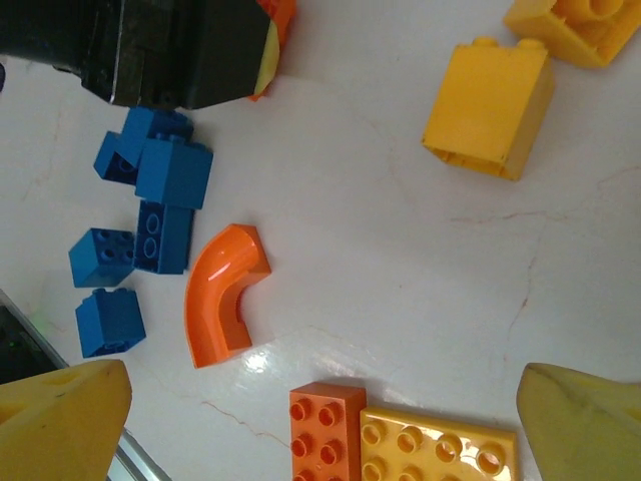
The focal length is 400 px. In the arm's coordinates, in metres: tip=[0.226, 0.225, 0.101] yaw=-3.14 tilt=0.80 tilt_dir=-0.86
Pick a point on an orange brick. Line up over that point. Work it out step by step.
Orange brick: at (326, 431)
Where the gripper would land: (440, 339)
Offset right in the image ≈ -0.048 m
Offset up in the image ≈ -0.043 m
Image right, in the arm's axes = (cos(yaw), sin(yaw)) = (cos(-3.14), sin(-3.14)) = (-1.000, -0.002)
Image up, in the arm's axes = (-sin(yaw), cos(yaw)) = (0.002, -1.000)
Move = offset right · image right + offset up · image up = -0.048 · (-1.000, -0.002) + (-0.043) · (0.002, -1.000) = (0.048, 0.043) m
Target = tip + move = (0.226, 0.225) + (0.048, 0.043) = (0.274, 0.268) m
Distance to move = √(0.048² + 0.043²) = 0.064 m
Lined up already (within 0.02 m)? 0.064 ≥ 0.02, so no
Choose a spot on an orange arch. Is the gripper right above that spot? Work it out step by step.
Orange arch: at (225, 291)
Where the gripper would land: (440, 339)
Offset right in the image ≈ -0.117 m
Offset up in the image ≈ 0.019 m
Image right, in the arm's axes = (cos(yaw), sin(yaw)) = (cos(-3.14), sin(-3.14)) = (-1.000, -0.002)
Image up, in the arm's axes = (-sin(yaw), cos(yaw)) = (0.002, -1.000)
Move = offset right · image right + offset up · image up = -0.117 · (-1.000, -0.002) + 0.019 · (0.002, -1.000) = (0.117, -0.019) m
Target = tip + move = (0.226, 0.225) + (0.117, -0.019) = (0.343, 0.206) m
Distance to move = √(0.117² + (-0.019)²) = 0.119 m
Lined up (within 0.02 m)? 0.119 ≥ 0.02, so no
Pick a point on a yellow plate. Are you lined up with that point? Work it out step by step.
Yellow plate: at (436, 451)
Where the gripper would land: (440, 339)
Offset right in the image ≈ 0.001 m
Offset up in the image ≈ -0.042 m
Image right, in the arm's axes = (cos(yaw), sin(yaw)) = (cos(-3.14), sin(-3.14)) = (-1.000, -0.002)
Image up, in the arm's axes = (-sin(yaw), cos(yaw)) = (0.002, -1.000)
Move = offset right · image right + offset up · image up = 0.001 · (-1.000, -0.002) + (-0.042) · (0.002, -1.000) = (-0.001, 0.042) m
Target = tip + move = (0.226, 0.225) + (-0.001, 0.042) = (0.225, 0.267) m
Distance to move = √((-0.001)² + 0.042²) = 0.042 m
Lined up (within 0.02 m)? 0.042 ≥ 0.02, so no
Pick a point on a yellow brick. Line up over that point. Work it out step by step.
Yellow brick: at (488, 107)
Where the gripper would land: (440, 339)
Offset right in the image ≈ 0.029 m
Offset up in the image ≈ 0.084 m
Image right, in the arm's axes = (cos(yaw), sin(yaw)) = (cos(-3.14), sin(-3.14)) = (-1.000, -0.002)
Image up, in the arm's axes = (-sin(yaw), cos(yaw)) = (0.002, -1.000)
Move = offset right · image right + offset up · image up = 0.029 · (-1.000, -0.002) + 0.084 · (0.002, -1.000) = (-0.029, -0.084) m
Target = tip + move = (0.226, 0.225) + (-0.029, -0.084) = (0.197, 0.141) m
Distance to move = √((-0.029)² + (-0.084)²) = 0.089 m
Lined up already (within 0.02 m)? 0.089 ≥ 0.02, so no
